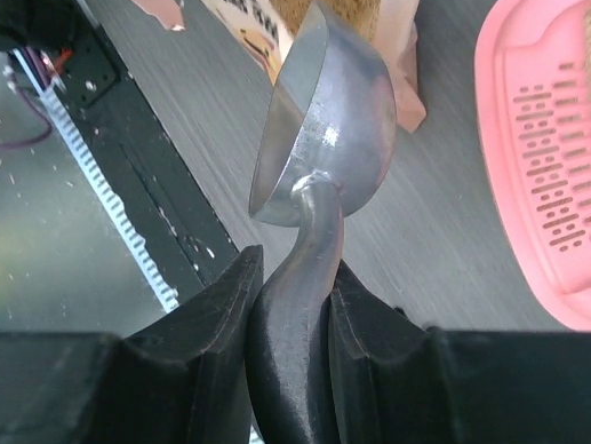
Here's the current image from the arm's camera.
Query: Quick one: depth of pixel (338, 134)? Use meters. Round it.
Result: 0.15 m.
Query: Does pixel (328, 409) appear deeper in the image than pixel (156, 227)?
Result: no
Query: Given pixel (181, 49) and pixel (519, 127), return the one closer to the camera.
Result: pixel (519, 127)
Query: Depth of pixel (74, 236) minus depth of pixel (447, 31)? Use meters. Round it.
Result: My estimate is 0.18 m.
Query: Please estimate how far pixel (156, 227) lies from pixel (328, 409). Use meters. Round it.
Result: About 0.48 m, straight-line.
